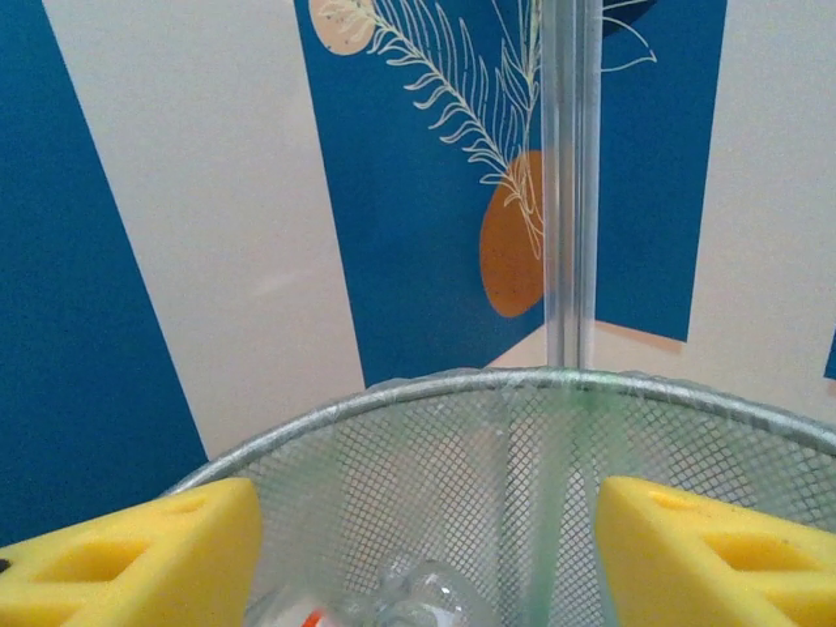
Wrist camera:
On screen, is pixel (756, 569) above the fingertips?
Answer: no
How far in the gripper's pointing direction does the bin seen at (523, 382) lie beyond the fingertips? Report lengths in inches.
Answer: 4.0
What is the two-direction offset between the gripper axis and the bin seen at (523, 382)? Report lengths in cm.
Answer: 3.8 to the right and 3.9 down
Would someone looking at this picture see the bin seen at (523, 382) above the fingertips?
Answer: yes
